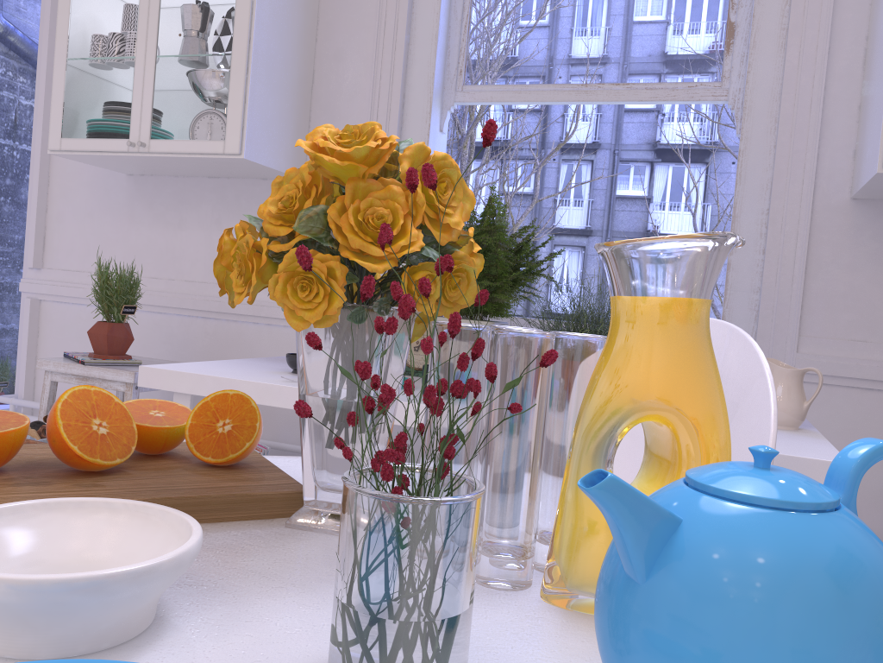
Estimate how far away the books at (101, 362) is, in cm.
256.4
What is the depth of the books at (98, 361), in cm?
256.4
